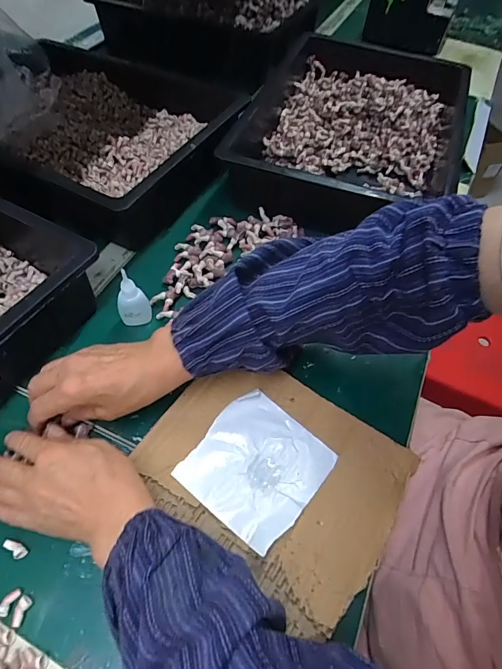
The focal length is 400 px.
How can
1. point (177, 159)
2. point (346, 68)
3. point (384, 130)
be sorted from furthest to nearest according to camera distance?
point (346, 68)
point (384, 130)
point (177, 159)

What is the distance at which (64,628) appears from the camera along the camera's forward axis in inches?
12.33

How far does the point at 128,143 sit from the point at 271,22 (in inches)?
15.52

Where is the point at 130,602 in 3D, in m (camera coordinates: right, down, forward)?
(-0.079, 0.175, 0.259)

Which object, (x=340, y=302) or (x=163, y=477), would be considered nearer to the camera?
(x=340, y=302)

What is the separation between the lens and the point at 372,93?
26.57 inches

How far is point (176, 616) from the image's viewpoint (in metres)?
0.243

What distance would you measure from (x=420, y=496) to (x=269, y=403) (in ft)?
0.732

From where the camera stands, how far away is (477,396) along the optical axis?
0.742 metres

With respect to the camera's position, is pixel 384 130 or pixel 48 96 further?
pixel 384 130

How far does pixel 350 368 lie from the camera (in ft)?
1.494

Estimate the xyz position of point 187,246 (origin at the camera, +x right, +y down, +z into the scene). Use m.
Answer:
(-0.085, -0.117, 0.529)

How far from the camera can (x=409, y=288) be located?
0.301m

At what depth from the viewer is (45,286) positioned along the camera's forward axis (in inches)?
14.93

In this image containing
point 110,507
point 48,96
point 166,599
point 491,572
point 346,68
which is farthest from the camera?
point 346,68

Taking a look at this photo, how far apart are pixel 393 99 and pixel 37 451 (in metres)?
0.713

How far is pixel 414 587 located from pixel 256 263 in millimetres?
353

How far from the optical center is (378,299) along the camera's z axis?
1.048ft

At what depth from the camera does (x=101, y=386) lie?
34.5 cm

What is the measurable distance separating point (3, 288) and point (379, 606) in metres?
0.557

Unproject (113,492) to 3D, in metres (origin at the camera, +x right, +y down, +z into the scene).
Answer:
(-0.109, 0.125, 0.314)

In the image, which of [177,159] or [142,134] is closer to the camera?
[177,159]

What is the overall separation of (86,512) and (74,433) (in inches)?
4.00
